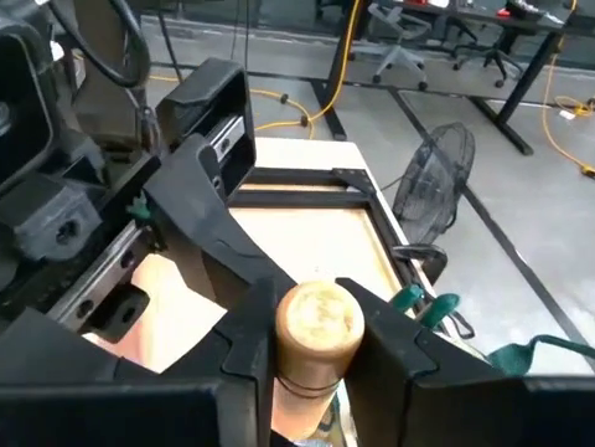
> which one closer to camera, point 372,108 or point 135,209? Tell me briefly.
The nearer one is point 135,209.
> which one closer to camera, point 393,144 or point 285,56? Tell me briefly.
The nearer one is point 393,144.
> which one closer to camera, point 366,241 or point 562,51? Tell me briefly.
The nearer one is point 366,241.
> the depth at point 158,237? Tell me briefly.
It's 0.14 meters away.
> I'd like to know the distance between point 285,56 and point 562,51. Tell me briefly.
Somewhere around 3.02 meters.
